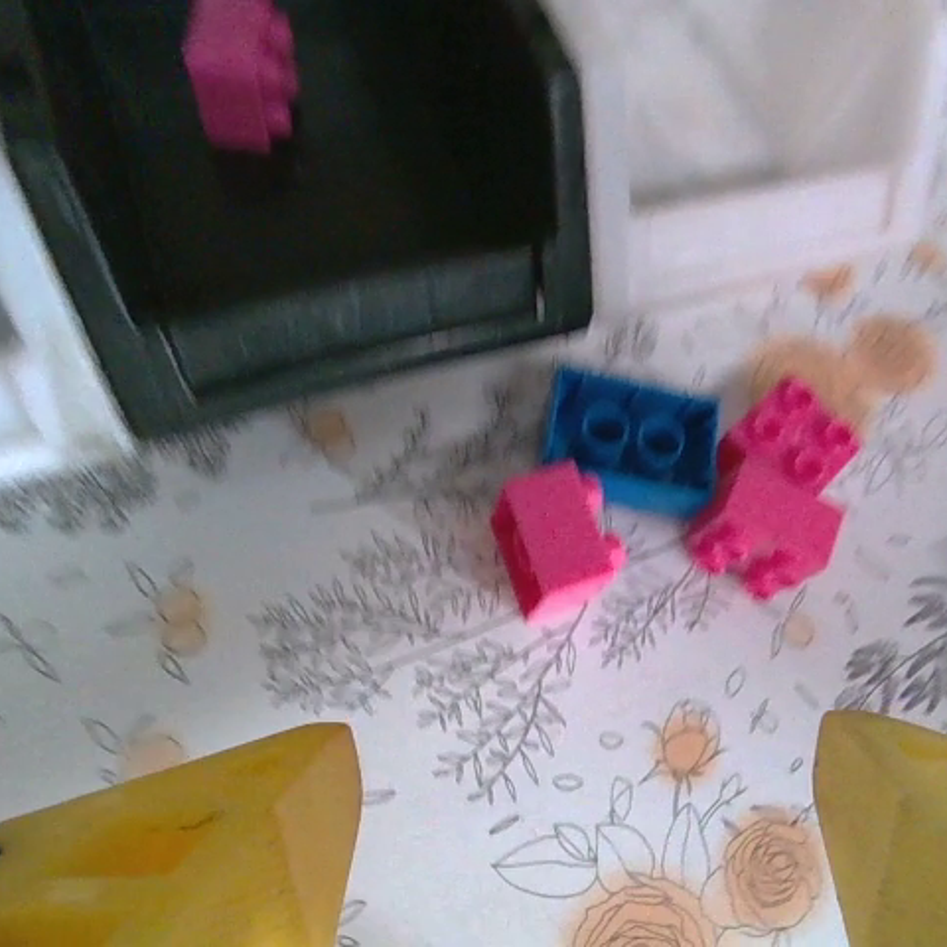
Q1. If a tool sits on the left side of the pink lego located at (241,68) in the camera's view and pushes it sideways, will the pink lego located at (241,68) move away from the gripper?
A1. no

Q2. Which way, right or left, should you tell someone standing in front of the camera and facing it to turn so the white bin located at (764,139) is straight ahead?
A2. left

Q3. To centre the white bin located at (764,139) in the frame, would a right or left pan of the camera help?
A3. right

